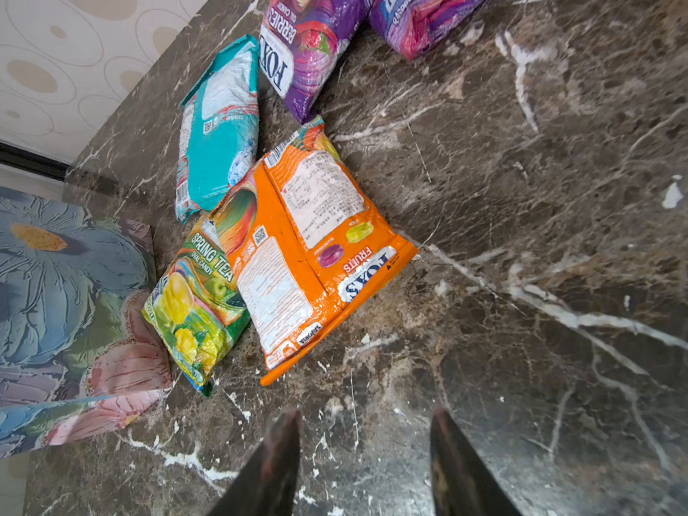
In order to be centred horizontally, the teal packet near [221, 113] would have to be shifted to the right.
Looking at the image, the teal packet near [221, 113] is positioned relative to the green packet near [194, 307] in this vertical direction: up.
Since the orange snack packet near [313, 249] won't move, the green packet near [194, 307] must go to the right in the image to meet it.
